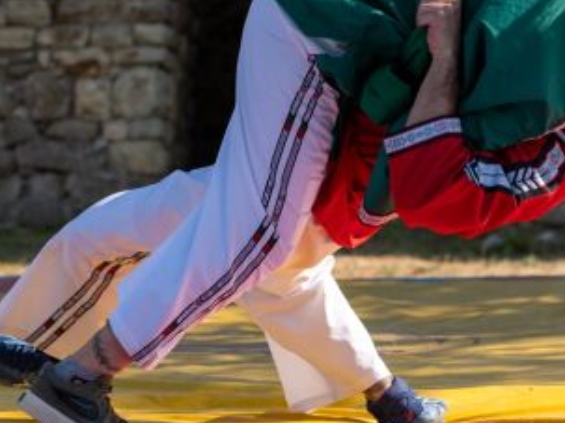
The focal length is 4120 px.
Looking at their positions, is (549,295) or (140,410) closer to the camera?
(140,410)

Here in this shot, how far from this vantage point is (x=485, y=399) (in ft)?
28.5

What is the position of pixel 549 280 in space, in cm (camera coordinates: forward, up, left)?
(1350, -23, -87)

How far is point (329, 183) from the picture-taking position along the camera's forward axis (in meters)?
7.26

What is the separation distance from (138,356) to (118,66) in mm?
13833

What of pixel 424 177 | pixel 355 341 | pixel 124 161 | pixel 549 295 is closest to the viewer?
pixel 424 177

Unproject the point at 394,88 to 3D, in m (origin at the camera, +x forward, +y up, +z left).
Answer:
(6.90, 0.21, -0.19)

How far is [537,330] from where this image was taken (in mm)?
11397

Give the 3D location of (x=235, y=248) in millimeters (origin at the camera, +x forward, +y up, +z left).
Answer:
(7059, -64, 80)

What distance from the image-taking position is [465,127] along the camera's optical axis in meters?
6.66

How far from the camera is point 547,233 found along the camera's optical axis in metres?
20.4

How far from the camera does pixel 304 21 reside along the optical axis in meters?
7.03

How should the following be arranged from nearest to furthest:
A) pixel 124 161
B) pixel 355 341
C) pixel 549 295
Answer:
pixel 355 341, pixel 549 295, pixel 124 161

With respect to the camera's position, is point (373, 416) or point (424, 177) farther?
point (373, 416)

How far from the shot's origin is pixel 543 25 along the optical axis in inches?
265

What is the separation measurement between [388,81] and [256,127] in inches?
13.3

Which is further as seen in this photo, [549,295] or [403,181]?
[549,295]

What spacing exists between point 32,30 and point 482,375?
11.6 meters

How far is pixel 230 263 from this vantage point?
23.1ft

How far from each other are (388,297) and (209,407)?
4353 mm

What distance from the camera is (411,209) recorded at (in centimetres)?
662

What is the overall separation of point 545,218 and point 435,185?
1401cm

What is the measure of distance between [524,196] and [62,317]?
5.25 feet
